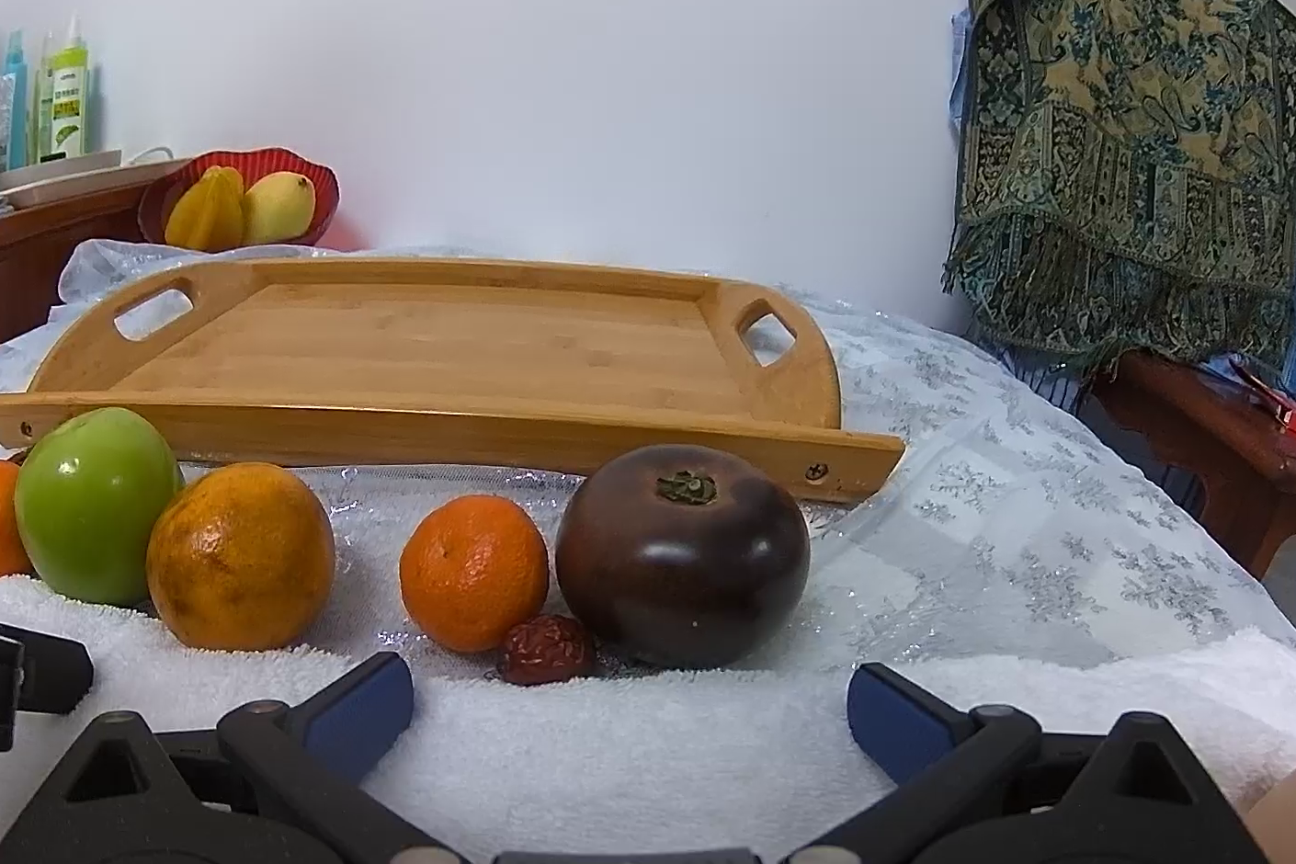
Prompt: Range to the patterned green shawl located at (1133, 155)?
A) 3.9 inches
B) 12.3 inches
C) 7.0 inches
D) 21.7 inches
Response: D)

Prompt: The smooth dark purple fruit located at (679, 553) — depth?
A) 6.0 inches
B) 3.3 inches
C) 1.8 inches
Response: A)

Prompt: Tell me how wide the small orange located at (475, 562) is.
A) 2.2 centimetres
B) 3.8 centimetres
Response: B)

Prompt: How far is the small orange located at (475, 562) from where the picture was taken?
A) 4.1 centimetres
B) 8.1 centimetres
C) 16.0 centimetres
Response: C)

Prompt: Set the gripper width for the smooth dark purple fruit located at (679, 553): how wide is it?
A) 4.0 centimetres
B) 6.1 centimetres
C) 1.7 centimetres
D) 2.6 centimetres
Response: B)

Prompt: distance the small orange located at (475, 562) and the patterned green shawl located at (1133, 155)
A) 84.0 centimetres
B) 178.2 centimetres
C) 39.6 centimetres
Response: A)

